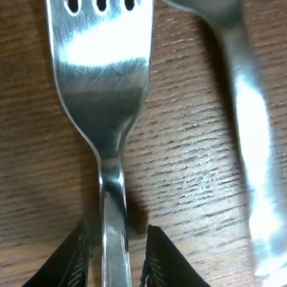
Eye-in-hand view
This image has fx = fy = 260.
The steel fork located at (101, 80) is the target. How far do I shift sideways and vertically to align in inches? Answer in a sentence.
It needs 0.1 inches to the left and 2.3 inches up.
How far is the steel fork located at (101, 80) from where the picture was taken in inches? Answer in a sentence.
It's roughly 2.6 inches from the lens.
